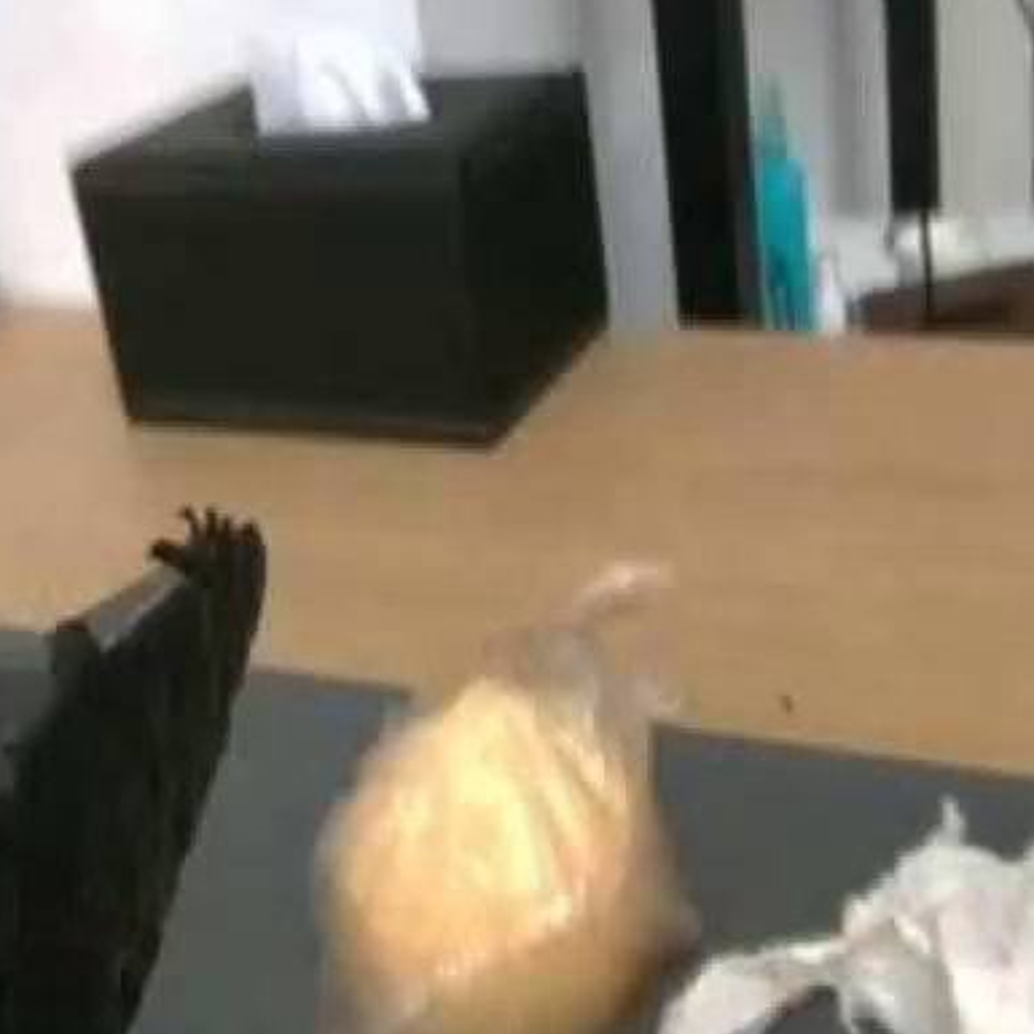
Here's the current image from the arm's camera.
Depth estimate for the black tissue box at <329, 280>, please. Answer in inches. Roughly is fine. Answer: about 21 in
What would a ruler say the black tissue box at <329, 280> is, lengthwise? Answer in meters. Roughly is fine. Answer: about 0.22 m
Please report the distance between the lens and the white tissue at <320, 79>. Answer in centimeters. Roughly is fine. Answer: about 57 cm
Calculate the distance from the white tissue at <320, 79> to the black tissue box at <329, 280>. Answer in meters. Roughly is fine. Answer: about 0.08 m
